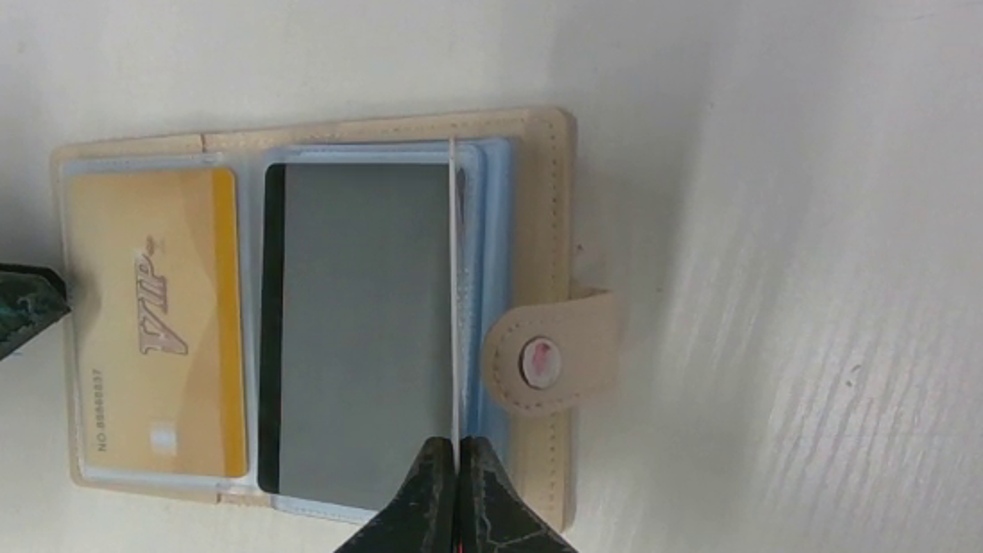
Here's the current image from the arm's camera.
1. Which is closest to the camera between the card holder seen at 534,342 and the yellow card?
the card holder
